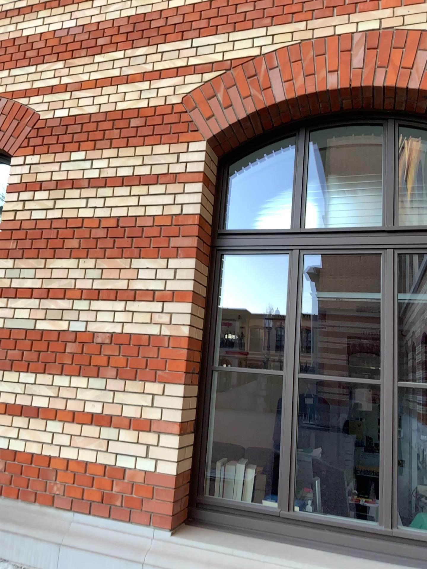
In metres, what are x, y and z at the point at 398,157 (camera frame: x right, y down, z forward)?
(1.16, -0.75, 2.95)

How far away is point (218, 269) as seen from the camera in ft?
10.6

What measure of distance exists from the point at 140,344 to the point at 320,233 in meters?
1.32

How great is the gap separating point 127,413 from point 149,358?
35 centimetres

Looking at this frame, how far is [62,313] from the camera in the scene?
3.13 meters

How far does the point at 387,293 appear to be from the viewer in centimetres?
276

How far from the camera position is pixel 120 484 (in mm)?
2744

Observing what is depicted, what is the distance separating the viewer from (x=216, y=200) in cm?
318

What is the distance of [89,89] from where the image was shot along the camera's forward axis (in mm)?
3488

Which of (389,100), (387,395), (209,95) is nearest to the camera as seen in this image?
(387,395)

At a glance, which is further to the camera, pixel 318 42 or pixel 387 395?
pixel 318 42

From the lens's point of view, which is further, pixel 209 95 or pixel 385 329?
pixel 209 95

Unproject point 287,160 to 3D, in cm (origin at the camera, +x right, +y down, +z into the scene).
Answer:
(59, -94, 375)

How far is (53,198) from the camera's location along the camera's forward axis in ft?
11.1

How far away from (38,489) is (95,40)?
3167 millimetres

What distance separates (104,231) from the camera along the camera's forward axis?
10.4 ft

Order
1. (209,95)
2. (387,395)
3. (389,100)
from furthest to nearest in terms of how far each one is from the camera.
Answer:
(209,95), (389,100), (387,395)

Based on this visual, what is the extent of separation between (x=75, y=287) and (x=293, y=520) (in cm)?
194

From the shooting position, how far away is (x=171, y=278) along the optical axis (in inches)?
115

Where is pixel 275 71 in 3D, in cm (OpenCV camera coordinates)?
(40, -133, 303)

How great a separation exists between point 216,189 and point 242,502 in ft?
6.76

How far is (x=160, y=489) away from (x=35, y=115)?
282 cm

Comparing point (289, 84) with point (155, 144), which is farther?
point (155, 144)
